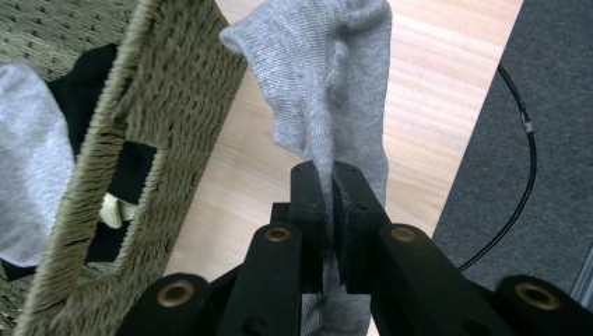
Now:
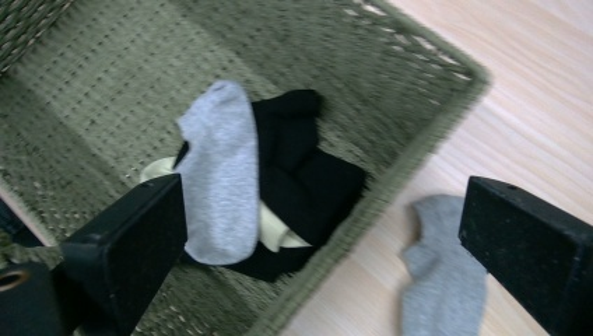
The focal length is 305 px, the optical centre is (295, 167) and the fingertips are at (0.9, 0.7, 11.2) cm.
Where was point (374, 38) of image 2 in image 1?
out of view
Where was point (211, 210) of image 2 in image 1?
[38, 208]
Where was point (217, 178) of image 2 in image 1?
[31, 173]
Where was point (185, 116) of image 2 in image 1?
out of view
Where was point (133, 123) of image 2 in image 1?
out of view
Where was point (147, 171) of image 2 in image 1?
out of view
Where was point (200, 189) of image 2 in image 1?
[11, 191]
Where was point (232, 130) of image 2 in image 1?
[30, 116]
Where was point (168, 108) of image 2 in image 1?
out of view
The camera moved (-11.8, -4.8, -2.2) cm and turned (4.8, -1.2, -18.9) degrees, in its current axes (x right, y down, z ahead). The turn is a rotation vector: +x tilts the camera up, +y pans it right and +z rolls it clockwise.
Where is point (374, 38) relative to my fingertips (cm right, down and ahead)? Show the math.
In image 1: out of view, so can't triangulate
Depth by eye ≈ 19.8 cm
Right of the camera = (x - centre x) × depth / focal length = (374 - 295) × 19.8 / 305 = 5.1 cm
Down from the camera = (y - centre y) × depth / focal length = (38 - 167) × 19.8 / 305 = -8.4 cm
Offset = (right, down, depth) - fingertips = (5.1, -8.4, 19.8) - (0.9, 0.7, 11.2) = (4.2, -9.1, 8.6) cm
Between the fingers? no
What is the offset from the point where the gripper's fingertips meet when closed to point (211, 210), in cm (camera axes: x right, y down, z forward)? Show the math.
In image 1: (38, 208)
Lens distortion: small
With the camera's turn undone = (38, 208) rotated by (-4.8, 1.2, 18.9) degrees = (44, 149)
Shift in x = 44 - 211 = -167 px
Pixels from centre = 44 - 295 = -251 px
Depth = (focal length × move right - pixels from centre × move ahead) / shift = (305 × (-11.8) - (-251) × (-2.2)) / (-167) = (-3599 - 552.2) / (-167) = -4151.2 / (-167) = 24.9 cm
Right of the camera = (x - centre x) × depth / focal length = (211 - 295) × 24.9 / 305 = -6.9 cm
Down from the camera = (y - centre y) × depth / focal length = (210 - 167) × 24.9 / 305 = 3.5 cm
Offset = (right, down, depth) - fingertips = (-6.9, 3.5, 24.9) - (0.9, 0.7, 11.2) = (-7.8, 2.8, 13.7) cm
Between the fingers? no
